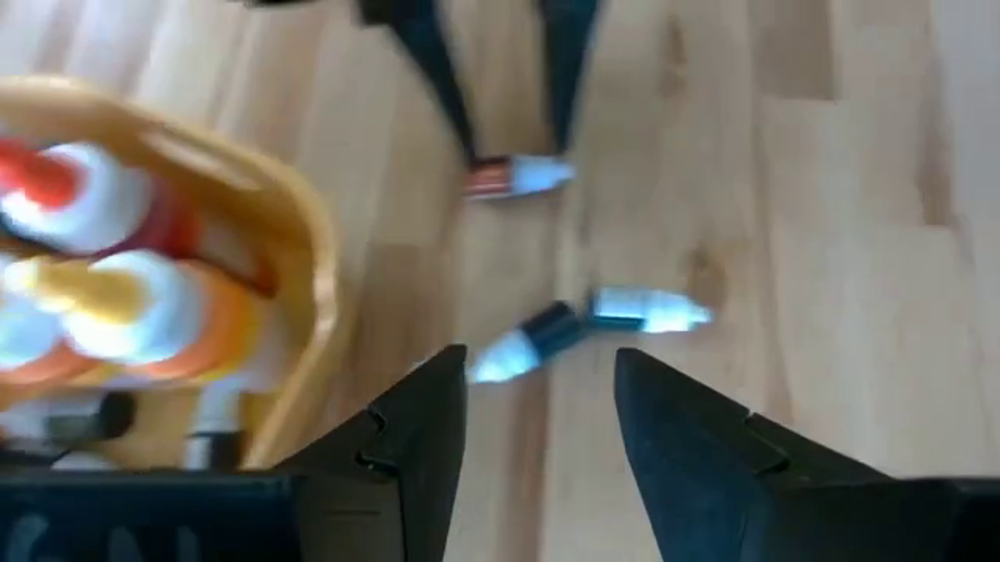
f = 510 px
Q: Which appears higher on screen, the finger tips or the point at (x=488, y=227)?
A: the point at (x=488, y=227)
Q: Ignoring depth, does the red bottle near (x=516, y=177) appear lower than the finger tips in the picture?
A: no
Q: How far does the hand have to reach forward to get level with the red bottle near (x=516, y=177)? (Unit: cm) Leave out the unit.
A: 12.6
